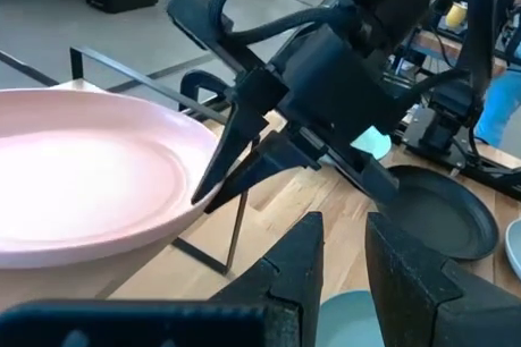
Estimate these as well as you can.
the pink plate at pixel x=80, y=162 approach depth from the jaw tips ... 5.7 inches.
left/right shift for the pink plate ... Left: 6.9 inches.
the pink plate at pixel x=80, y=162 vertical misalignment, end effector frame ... Down: 1.2 inches.
